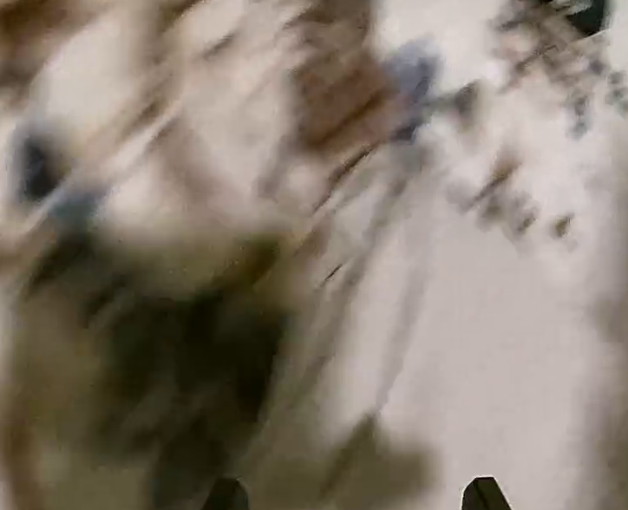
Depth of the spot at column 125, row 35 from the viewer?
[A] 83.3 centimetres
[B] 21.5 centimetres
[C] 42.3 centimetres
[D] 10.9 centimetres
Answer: [B] 21.5 centimetres
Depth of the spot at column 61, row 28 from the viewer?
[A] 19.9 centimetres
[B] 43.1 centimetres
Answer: [A] 19.9 centimetres
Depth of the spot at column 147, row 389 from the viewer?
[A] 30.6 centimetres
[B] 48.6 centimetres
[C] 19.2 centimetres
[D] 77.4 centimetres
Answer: [C] 19.2 centimetres
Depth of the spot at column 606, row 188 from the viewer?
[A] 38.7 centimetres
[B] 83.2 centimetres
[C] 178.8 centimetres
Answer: [A] 38.7 centimetres
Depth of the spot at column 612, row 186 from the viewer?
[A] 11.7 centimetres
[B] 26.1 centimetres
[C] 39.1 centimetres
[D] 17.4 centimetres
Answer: [C] 39.1 centimetres
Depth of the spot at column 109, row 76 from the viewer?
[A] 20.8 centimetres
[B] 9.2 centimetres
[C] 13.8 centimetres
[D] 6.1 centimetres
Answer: [A] 20.8 centimetres
